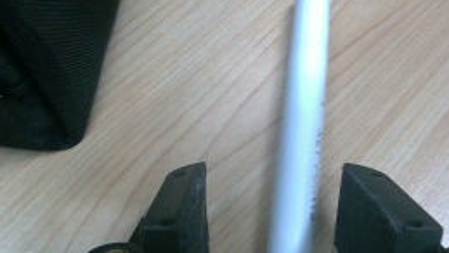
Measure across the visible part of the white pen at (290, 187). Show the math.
Physical size ≈ 1.2 cm
Endpoints: (275, 186), (316, 189)
Size in pixels = √((316 − 275)² + (189 − 186)²) = 41 px
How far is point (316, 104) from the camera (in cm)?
11.8
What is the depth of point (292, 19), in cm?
14.1
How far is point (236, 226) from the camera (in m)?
0.111
